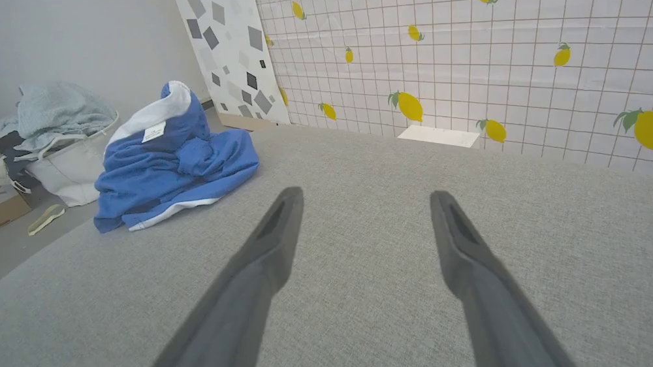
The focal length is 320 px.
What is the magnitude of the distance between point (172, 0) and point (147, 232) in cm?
176.7

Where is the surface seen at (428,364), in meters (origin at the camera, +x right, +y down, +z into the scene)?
(0.059, 0.104, 0.185)

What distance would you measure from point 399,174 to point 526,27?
22.32 inches

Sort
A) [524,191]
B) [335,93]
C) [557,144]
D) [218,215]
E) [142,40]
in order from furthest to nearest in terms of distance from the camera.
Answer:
[142,40] > [335,93] > [557,144] > [218,215] > [524,191]

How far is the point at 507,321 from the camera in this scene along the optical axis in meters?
0.064

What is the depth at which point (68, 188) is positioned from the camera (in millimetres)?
1341

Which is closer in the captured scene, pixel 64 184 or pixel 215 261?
pixel 215 261

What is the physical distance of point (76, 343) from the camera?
272 millimetres

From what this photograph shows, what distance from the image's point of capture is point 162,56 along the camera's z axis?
1.769 meters

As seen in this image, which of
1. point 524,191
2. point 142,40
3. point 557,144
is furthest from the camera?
point 142,40

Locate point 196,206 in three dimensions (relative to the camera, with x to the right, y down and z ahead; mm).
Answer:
(-150, 26, 395)

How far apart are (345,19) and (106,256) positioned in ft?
2.791

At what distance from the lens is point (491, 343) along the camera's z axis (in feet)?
0.208

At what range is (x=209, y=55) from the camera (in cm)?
146.6

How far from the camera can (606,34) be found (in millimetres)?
568

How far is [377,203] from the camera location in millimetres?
318

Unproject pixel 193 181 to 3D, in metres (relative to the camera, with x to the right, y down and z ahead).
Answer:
(-0.163, -0.003, 0.417)

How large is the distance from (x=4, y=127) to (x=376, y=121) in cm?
141.3

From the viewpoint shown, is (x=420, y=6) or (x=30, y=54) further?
(x=30, y=54)

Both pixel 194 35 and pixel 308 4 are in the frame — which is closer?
pixel 308 4

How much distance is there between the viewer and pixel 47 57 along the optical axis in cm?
147.2

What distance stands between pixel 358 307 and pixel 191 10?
1.518 meters

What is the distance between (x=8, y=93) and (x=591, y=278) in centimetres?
197.4
